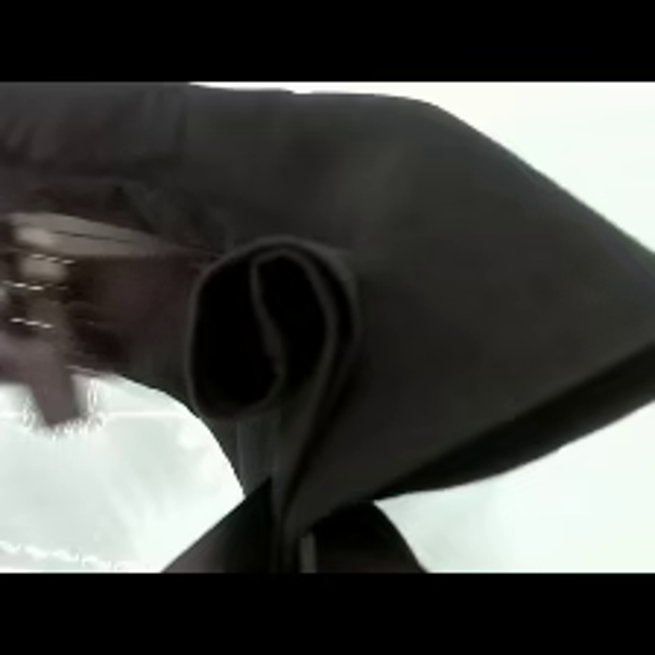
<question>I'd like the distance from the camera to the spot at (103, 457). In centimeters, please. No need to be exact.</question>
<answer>48 cm</answer>
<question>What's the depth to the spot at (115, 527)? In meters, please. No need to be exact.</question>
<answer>0.49 m</answer>
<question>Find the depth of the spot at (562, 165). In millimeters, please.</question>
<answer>306 mm</answer>
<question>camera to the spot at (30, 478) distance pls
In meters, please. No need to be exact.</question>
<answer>0.52 m</answer>
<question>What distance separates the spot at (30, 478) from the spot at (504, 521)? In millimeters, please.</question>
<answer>353 mm</answer>
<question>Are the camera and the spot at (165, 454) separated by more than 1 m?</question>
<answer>nope</answer>
